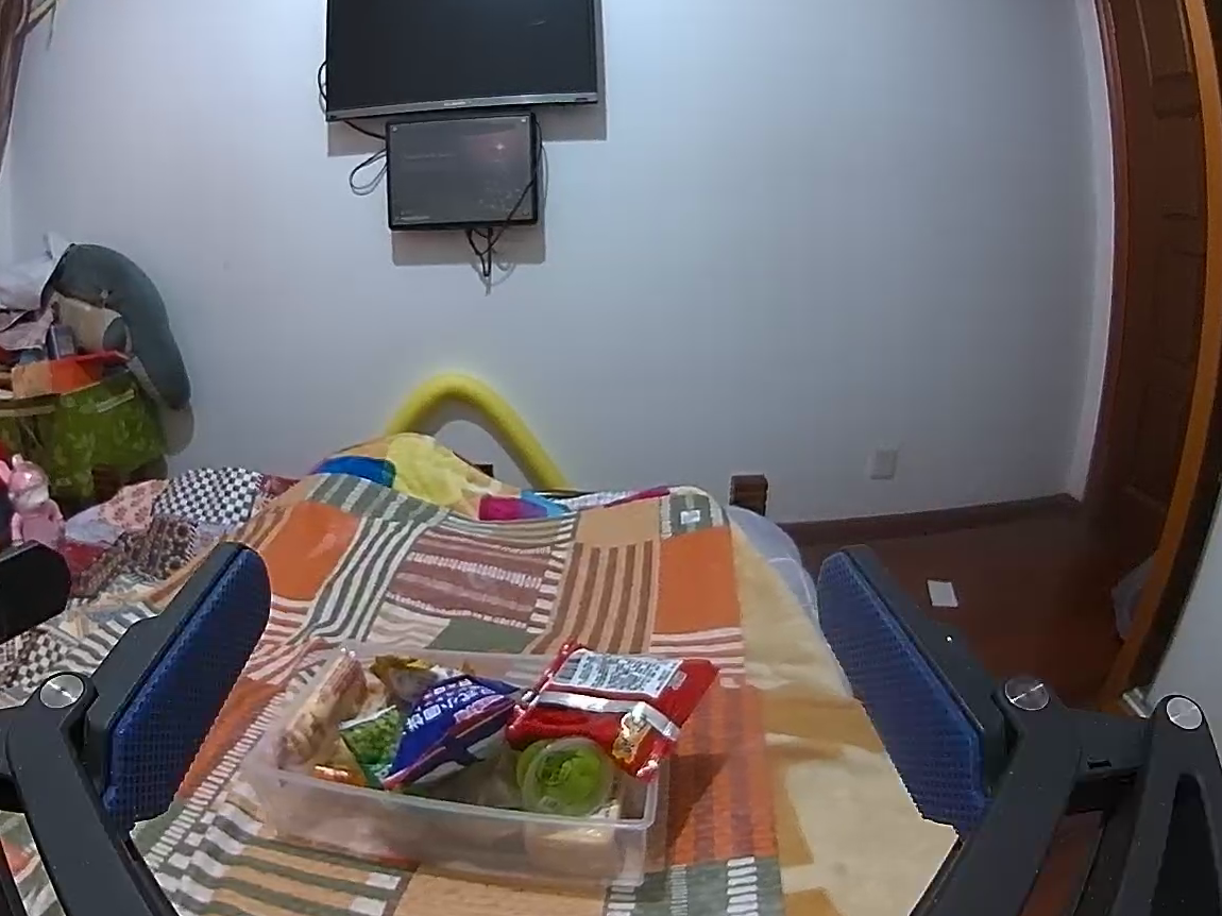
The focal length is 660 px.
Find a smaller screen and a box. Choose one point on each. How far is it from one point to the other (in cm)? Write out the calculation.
Smaller screen: pixel (464, 172), depth ≈ 158.9 cm
Box: pixel (454, 815), depth ≈ 29.6 cm
Gap in the image plane ≈ 75.5 cm
Depth gap = 158.9 − 29.6 = 129.3 cm
Straight-line distance = √(gap in the image plane² + depth gap²) = √(75.5² + 129.3²) = 149.7 cm
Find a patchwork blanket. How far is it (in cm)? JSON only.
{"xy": [518, 581], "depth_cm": 78.0}
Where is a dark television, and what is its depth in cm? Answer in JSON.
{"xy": [461, 31], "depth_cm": 151.0}
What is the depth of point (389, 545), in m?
0.835
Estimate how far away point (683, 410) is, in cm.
176.4
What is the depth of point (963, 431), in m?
1.730
